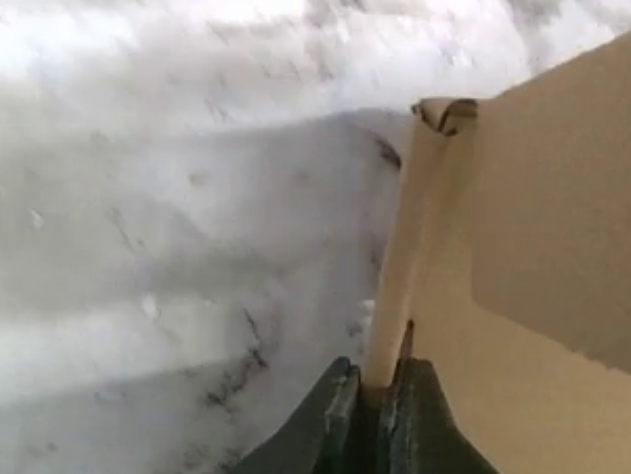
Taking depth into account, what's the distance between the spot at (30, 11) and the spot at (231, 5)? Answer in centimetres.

approx 3.2cm

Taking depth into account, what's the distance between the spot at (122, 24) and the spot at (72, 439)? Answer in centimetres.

approx 7.1cm

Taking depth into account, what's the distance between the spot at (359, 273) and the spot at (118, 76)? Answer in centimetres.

approx 5.7cm

